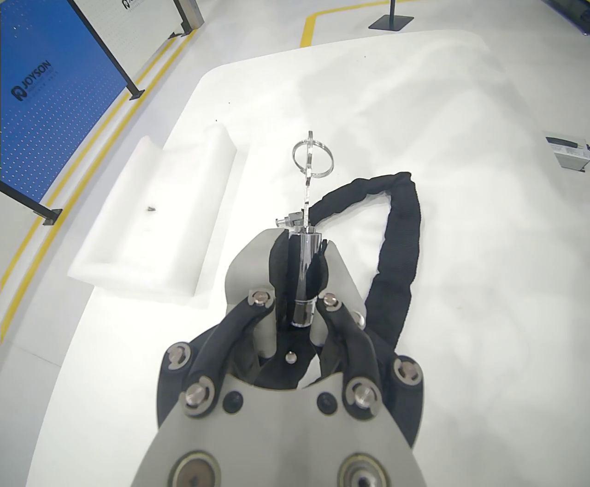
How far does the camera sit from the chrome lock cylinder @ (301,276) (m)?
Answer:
0.111 m
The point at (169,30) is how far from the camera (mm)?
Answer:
2476 mm
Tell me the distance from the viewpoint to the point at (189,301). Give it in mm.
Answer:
254 mm
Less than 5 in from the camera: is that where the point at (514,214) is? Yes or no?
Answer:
No
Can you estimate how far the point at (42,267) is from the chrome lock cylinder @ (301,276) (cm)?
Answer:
199.9 cm
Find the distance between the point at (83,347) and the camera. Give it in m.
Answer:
0.257 m
